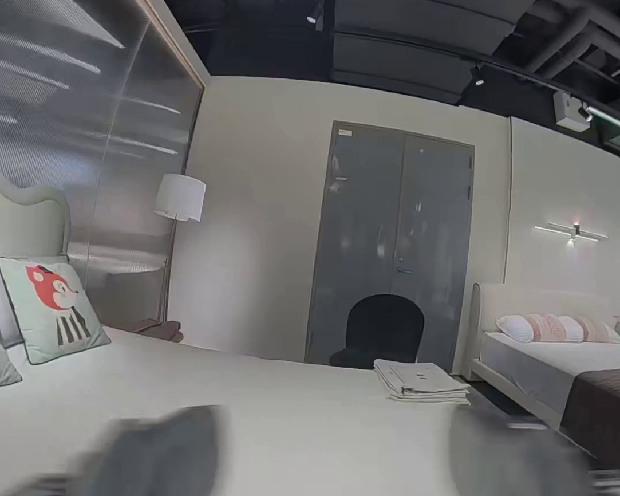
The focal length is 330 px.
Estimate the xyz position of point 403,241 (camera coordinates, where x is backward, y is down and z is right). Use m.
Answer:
(-2.922, -0.060, 0.865)

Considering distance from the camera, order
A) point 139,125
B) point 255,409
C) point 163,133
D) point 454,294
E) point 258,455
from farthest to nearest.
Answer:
point 454,294 > point 163,133 > point 139,125 > point 255,409 > point 258,455

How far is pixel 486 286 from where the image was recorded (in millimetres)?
2677

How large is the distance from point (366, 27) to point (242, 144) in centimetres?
156.2

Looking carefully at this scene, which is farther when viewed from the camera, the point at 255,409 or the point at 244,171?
the point at 244,171

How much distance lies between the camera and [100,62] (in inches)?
60.56

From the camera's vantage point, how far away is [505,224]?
2.874 m

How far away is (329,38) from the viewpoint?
2558mm

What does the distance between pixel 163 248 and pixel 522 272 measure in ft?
11.471

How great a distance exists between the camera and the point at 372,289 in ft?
9.552

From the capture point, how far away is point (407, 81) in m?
2.859

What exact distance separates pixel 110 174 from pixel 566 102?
177.36 inches

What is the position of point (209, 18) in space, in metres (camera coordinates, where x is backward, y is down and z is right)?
(-3.253, -2.791, -1.277)

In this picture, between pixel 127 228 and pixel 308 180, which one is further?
pixel 308 180

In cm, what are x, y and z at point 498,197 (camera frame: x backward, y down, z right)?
(-289.5, -53.5, 188.5)

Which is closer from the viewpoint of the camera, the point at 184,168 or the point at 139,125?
the point at 139,125

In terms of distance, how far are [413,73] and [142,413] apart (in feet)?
10.385

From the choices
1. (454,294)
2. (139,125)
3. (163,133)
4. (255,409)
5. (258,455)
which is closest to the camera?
(258,455)

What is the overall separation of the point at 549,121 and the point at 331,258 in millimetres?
3025

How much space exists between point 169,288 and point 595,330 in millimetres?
4126

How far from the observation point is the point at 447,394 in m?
0.987

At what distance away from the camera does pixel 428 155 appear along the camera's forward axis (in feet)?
9.695

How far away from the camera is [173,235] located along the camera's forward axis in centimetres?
295.9
